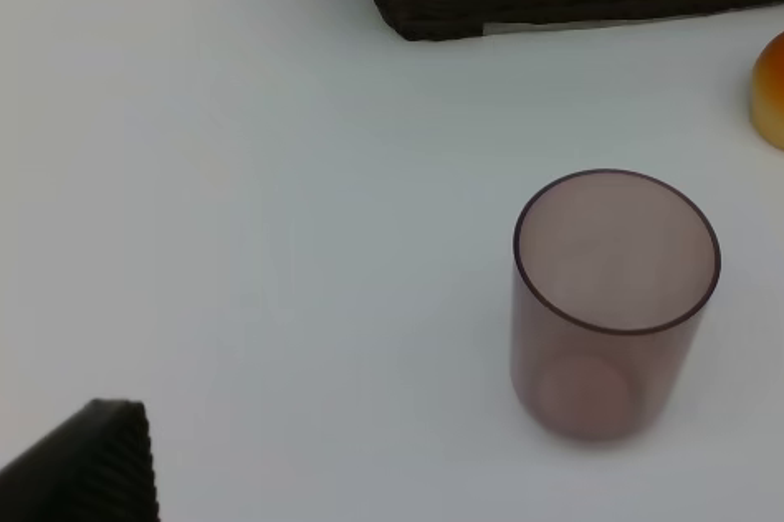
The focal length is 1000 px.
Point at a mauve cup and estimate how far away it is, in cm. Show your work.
Pixel: (616, 250)
Endpoints: (612, 439), (620, 170)
Apparent size = sqrt((620 - 612)^2 + (439 - 170)^2) = 269 px
Physical size ≈ 10.2 cm
Distance = focal length * physical size / apparent size = 1000 * 10.2 / 269 = 37.9 cm
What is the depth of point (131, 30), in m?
0.544
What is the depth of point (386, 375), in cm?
41.0
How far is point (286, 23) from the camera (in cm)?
54.8
